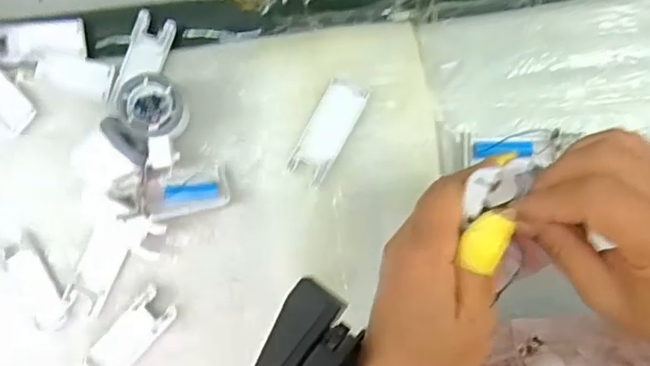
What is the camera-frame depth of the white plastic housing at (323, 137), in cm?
51.1
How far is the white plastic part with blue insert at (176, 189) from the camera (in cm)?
51.4
